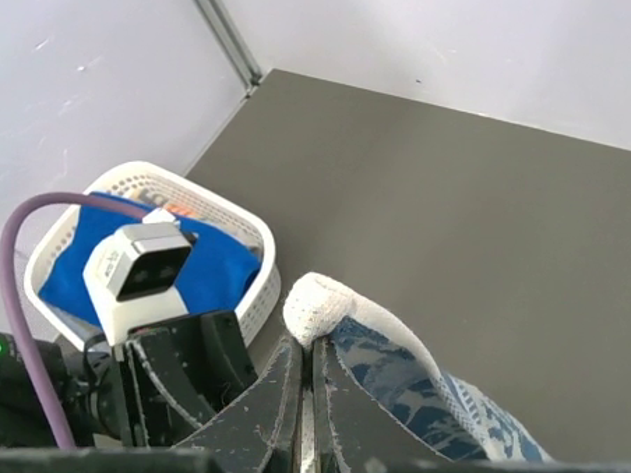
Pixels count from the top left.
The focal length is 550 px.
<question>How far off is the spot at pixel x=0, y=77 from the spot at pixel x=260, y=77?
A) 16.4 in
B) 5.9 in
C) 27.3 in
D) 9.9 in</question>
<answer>A</answer>
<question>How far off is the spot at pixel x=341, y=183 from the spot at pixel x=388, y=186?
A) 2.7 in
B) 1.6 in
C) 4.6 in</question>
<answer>A</answer>
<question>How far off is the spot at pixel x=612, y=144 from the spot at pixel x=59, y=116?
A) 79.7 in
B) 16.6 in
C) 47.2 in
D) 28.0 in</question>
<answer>D</answer>
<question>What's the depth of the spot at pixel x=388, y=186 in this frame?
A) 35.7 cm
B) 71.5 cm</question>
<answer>B</answer>
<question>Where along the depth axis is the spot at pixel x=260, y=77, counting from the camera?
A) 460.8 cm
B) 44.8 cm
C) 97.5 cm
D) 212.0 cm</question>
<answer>C</answer>
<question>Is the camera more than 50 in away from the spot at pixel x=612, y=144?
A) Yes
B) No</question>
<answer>B</answer>
